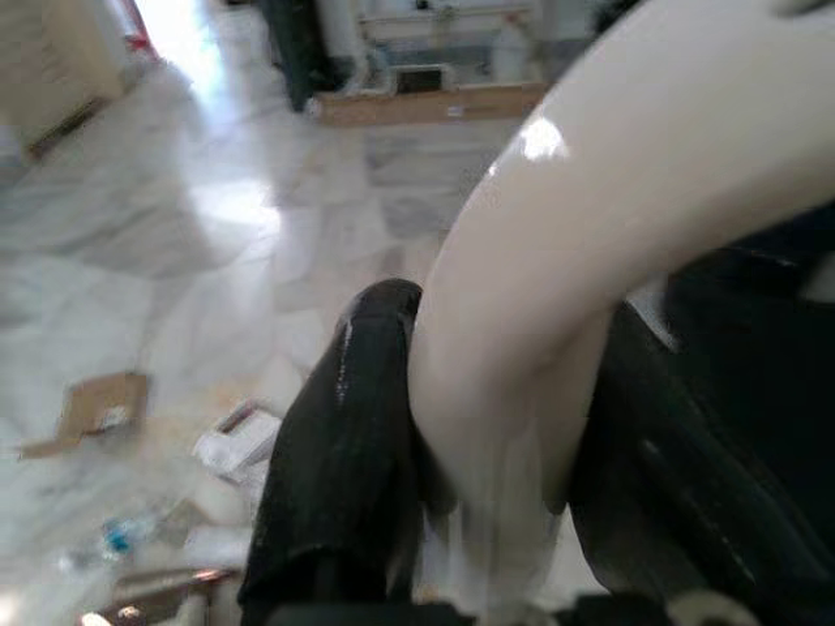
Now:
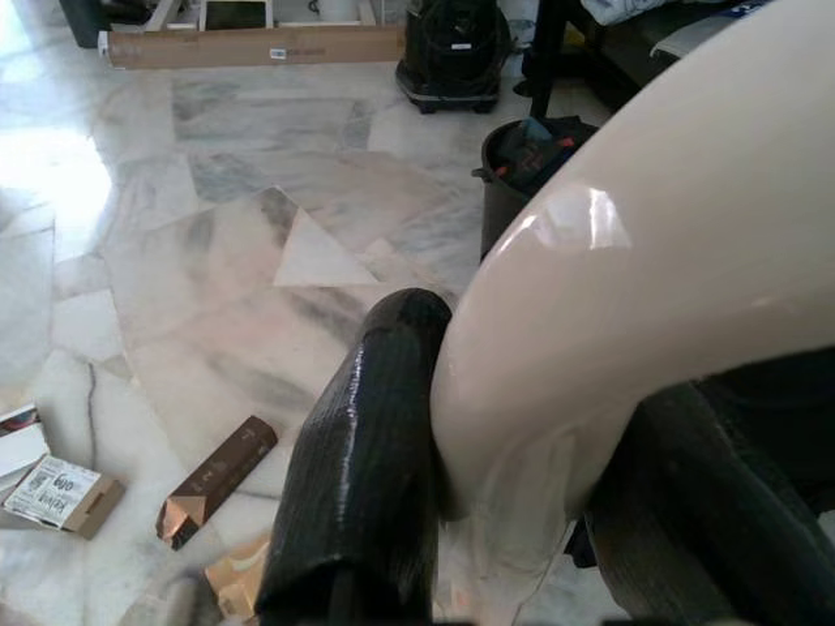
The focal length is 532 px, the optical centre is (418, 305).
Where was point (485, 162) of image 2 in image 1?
hidden
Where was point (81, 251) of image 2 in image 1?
[295, 275]
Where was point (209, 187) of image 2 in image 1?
[397, 226]
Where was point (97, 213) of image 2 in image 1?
[306, 245]
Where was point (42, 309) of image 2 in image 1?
[267, 321]
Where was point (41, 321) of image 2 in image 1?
[266, 330]
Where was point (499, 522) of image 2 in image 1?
on the gripper
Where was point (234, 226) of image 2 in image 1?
[419, 260]
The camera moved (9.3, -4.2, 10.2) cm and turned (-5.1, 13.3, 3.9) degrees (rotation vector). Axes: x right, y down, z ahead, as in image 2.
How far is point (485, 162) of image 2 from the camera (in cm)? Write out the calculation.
In image 1: hidden, so can't triangulate
Depth: about 88.5 cm
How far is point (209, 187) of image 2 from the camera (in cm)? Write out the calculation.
In image 1: (397, 226)
Lens distortion: small
Without the rotation = (397, 226) rotated by (5.1, -13.3, -3.9) degrees = (261, 179)
Parallax in x = 261 - 209 = 52 px
Pixels from centre = 261 - 418 = -157 px
Depth = (focal length * move right - pixels from centre * move ahead) / parallax = (532 * 9.3 - (-157) * 10.2) / 52 = (4947.6 - (-1601.4)) / 52 = 6549 / 52 = 125.9 cm
